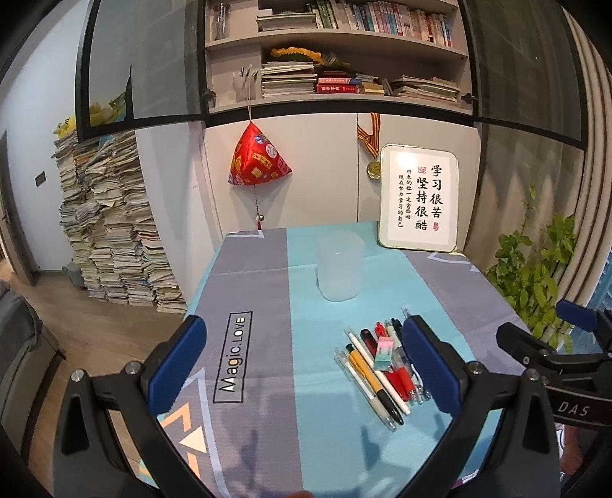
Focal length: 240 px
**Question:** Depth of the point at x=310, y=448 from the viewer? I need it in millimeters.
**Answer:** Its depth is about 179 mm.

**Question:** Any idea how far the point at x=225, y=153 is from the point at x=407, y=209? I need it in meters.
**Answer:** It comes to 0.60 m.

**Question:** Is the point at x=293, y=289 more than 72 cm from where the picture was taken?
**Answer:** No

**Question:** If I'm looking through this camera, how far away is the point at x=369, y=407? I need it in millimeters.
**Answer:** About 217 mm.

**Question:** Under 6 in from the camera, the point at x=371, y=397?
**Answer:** No

